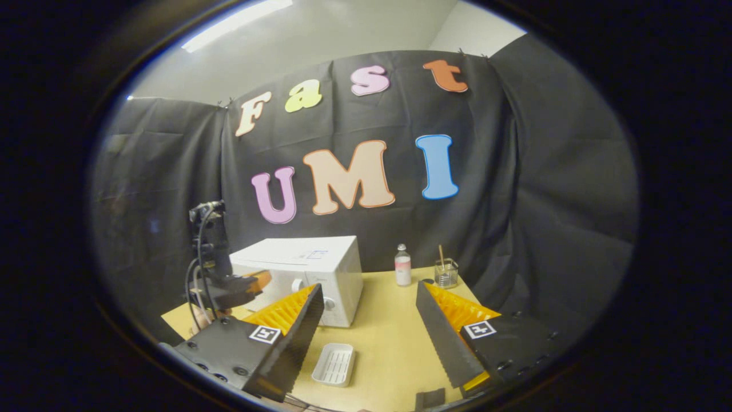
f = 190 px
**Question:** What's the distance from my viewpoint to the point at 282,260?
**Answer:** The point at 282,260 sits about 46.3 centimetres away.

**Question:** How far does the camera sit from the point at 264,251?
**Answer:** Around 54.3 centimetres.

**Question:** Where along the depth axis is the point at 299,110, counting from the camera?
**Answer:** Estimated at 74.0 centimetres.

**Question:** What distance is there between the point at 299,110 and the point at 264,251?
**Answer:** ~75.3 centimetres

**Question:** If I'm looking through this camera, how far away is the point at 253,257?
**Answer:** Its depth is about 48.5 centimetres.

**Question:** depth from camera for the point at 326,240
**Answer:** That's 63.5 centimetres.

**Question:** Estimate the camera's range to the point at 247,151.
**Answer:** Looks like 82.0 centimetres.

**Question:** How far into the scene is the point at 333,142, counting from the camera?
**Answer:** About 73.8 centimetres.

